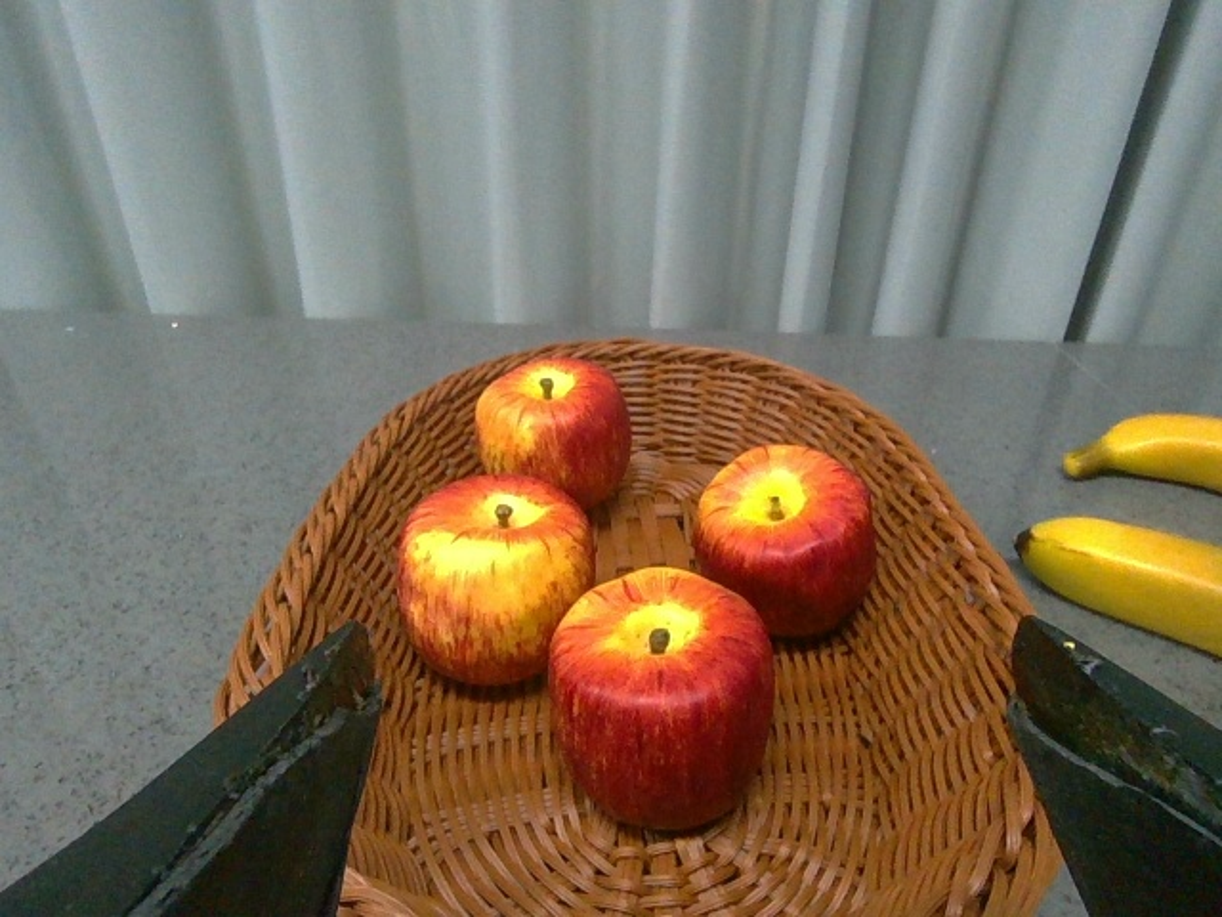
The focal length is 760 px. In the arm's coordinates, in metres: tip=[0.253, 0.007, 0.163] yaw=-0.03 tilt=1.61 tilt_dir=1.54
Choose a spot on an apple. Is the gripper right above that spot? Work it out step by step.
Apple: at (659, 669)
Where the gripper would land: below the picture
Offset right in the picture ≈ 0.007 m
Offset up in the picture ≈ 0.074 m
Picture right, in the arm's axes = (cos(yaw), sin(yaw)) = (cos(-0.03), sin(-0.03)) = (1.000, -0.030)
Picture up, in the arm's axes = (-sin(yaw), cos(yaw)) = (0.030, 1.000)
Move = offset right · picture right + offset up · picture up = 0.007 · (1.000, -0.030) + 0.074 · (0.030, 1.000) = (0.009, 0.074) m
Target = tip + move = (0.253, 0.007) + (0.009, 0.074) = (0.262, 0.081) m
Length of the move = √(0.009² + 0.074²) = 0.075 m
Lined up (within 0.02 m)? 0.075 ≥ 0.02, so no
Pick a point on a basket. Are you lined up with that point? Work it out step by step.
Basket: at (892, 803)
Where the gripper would land: below the picture
Offset right in the picture ≈ 0.080 m
Offset up in the picture ≈ 0.075 m
Picture right, in the arm's axes = (cos(yaw), sin(yaw)) = (cos(-0.03), sin(-0.03)) = (1.000, -0.030)
Picture up, in the arm's axes = (-sin(yaw), cos(yaw)) = (0.030, 1.000)
Move = offset right · picture right + offset up · picture up = 0.080 · (1.000, -0.030) + 0.075 · (0.030, 1.000) = (0.082, 0.073) m
Target = tip + move = (0.253, 0.007) + (0.082, 0.073) = (0.335, 0.080) m
Length of the move = √(0.082² + 0.073²) = 0.110 m
Lined up (within 0.02 m)? 0.110 ≥ 0.02, so no
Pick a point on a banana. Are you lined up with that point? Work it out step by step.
Banana: at (1148, 577)
Where the gripper would land: below the picture
Offset right in the picture ≈ 0.218 m
Offset up in the picture ≈ 0.177 m
Picture right, in the arm's axes = (cos(yaw), sin(yaw)) = (cos(-0.03), sin(-0.03)) = (1.000, -0.030)
Picture up, in the arm's axes = (-sin(yaw), cos(yaw)) = (0.030, 1.000)
Move = offset right · picture right + offset up · picture up = 0.218 · (1.000, -0.030) + 0.177 · (0.030, 1.000) = (0.223, 0.170) m
Target = tip + move = (0.253, 0.007) + (0.223, 0.170) = (0.476, 0.177) m
Length of the move = √(0.223² + 0.170²) = 0.280 m
Lined up (within 0.02 m)? 0.280 ≥ 0.02, so no
